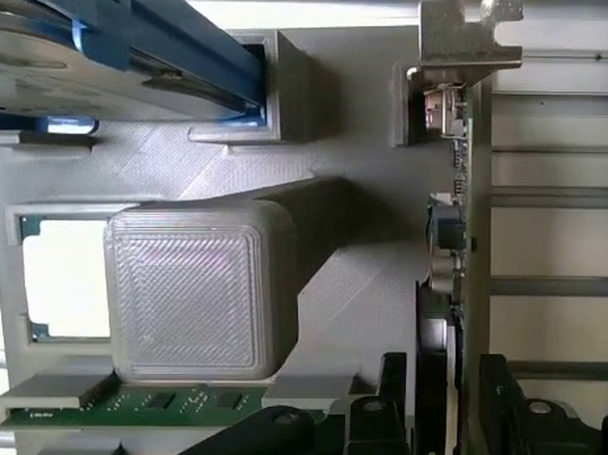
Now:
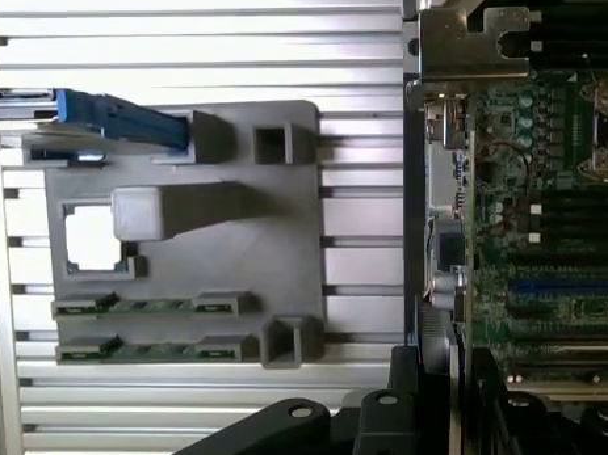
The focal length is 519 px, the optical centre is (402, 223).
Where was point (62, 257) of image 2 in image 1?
[18, 313]
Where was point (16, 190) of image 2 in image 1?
out of view
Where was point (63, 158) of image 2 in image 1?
[19, 127]
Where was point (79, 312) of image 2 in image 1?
[48, 419]
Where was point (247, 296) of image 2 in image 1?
[354, 383]
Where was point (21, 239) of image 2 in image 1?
out of view
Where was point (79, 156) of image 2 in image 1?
[50, 126]
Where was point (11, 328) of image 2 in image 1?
out of view
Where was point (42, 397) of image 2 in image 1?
out of view
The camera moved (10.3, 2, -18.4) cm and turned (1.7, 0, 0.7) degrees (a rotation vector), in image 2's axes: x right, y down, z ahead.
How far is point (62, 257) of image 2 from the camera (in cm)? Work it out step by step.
Match in image 1: (18, 313)
Lens distortion: too large to triangulate
Depth ≈ 40.6 cm
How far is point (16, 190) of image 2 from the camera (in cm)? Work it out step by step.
Match in image 1: out of view, so can't triangulate
Depth ≈ 42.0 cm
